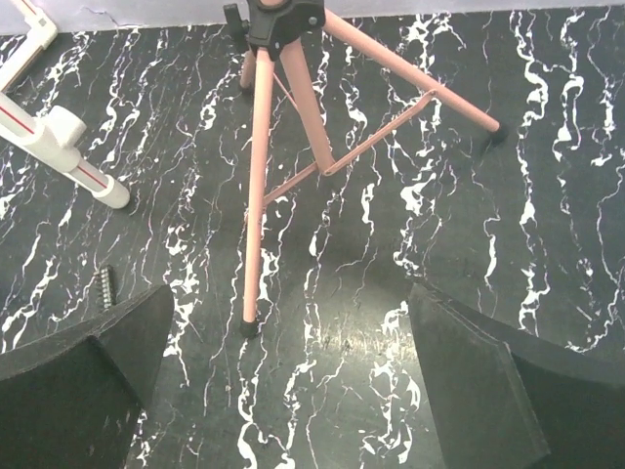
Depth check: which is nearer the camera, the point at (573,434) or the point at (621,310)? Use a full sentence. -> In the comparison between the point at (573,434) and the point at (621,310), the closer to the camera is the point at (573,434).
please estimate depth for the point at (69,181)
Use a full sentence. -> The point at (69,181) has a depth from the camera of 62.0 centimeters.
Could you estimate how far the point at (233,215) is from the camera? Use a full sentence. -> From the lens, the point at (233,215) is about 54.6 centimeters away.
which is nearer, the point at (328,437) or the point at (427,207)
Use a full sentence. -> Between the point at (328,437) and the point at (427,207), the lens is nearest to the point at (328,437).
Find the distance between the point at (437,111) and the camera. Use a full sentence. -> From the viewpoint of this photo, the point at (437,111) is 54.5 centimeters away.
